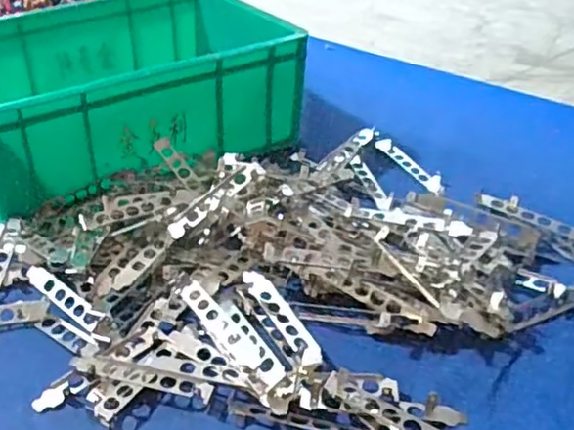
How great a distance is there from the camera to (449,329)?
55.2cm

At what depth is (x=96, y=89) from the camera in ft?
2.107

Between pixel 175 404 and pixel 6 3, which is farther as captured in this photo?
pixel 6 3

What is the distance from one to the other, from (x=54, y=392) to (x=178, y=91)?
0.366 m

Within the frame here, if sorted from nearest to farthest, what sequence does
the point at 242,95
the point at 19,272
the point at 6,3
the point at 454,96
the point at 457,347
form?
1. the point at 457,347
2. the point at 19,272
3. the point at 242,95
4. the point at 454,96
5. the point at 6,3

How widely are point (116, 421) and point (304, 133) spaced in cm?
50.4

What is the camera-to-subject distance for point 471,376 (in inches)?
20.40

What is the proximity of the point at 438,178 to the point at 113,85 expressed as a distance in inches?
14.83

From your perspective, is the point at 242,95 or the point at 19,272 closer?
the point at 19,272

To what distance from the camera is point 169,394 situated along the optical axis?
0.478m

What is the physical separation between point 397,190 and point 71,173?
14.28 inches

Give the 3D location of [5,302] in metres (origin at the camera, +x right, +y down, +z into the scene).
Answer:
(-0.267, 0.083, 0.566)

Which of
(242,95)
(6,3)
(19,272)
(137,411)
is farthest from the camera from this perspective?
(6,3)

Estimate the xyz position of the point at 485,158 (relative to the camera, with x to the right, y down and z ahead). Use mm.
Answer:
(234, -67, 819)

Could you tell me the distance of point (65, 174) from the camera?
2.186ft

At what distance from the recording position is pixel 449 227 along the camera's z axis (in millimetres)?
621

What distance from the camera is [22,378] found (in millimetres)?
498

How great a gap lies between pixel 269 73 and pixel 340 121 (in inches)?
7.04

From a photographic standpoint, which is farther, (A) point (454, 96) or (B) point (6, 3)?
(B) point (6, 3)

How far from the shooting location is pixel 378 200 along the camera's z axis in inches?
28.24

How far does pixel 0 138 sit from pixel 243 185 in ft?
0.827

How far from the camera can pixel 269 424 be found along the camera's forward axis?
1.524ft

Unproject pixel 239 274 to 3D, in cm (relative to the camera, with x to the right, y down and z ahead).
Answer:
(-4.6, 5.6, 59.2)
